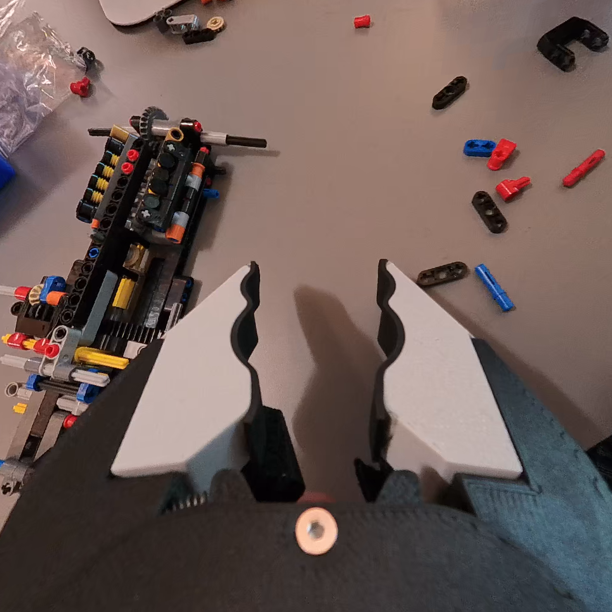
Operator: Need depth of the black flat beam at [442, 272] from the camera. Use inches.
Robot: 6.3
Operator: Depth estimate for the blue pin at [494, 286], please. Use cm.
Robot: 14.9
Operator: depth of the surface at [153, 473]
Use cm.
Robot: 6.2
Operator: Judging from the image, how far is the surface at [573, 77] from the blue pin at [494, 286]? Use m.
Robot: 0.133
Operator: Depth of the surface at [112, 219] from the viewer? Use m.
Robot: 0.168
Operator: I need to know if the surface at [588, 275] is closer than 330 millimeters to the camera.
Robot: yes
